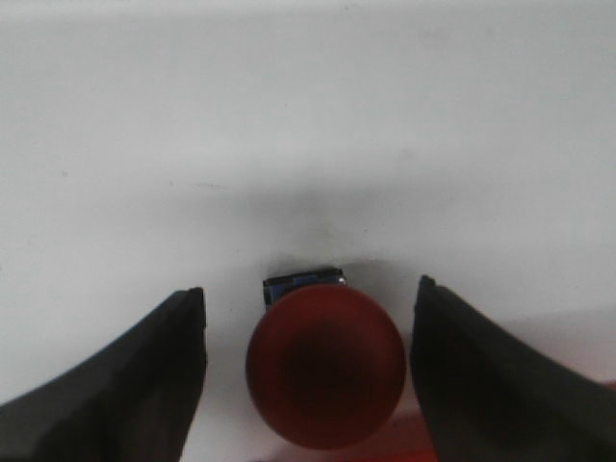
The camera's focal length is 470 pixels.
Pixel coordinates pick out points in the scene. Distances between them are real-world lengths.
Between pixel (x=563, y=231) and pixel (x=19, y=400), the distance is 20 cm.
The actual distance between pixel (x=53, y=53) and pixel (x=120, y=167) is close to 5 cm.
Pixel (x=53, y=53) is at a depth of 19 cm.
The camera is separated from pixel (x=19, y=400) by 7 cm.
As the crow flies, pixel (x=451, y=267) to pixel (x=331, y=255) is 5 cm.
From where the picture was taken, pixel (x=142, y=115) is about 19 cm away.
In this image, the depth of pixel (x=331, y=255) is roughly 19 cm.
